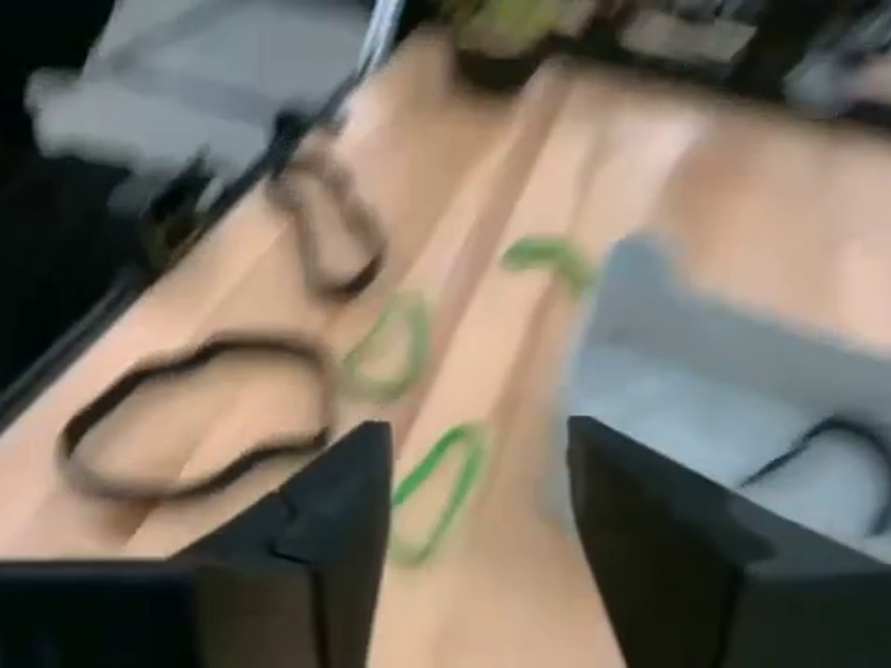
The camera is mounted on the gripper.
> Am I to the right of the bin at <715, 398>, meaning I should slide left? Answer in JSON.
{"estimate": false}
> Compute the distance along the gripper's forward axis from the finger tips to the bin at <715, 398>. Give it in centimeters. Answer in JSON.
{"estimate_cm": 20.5}
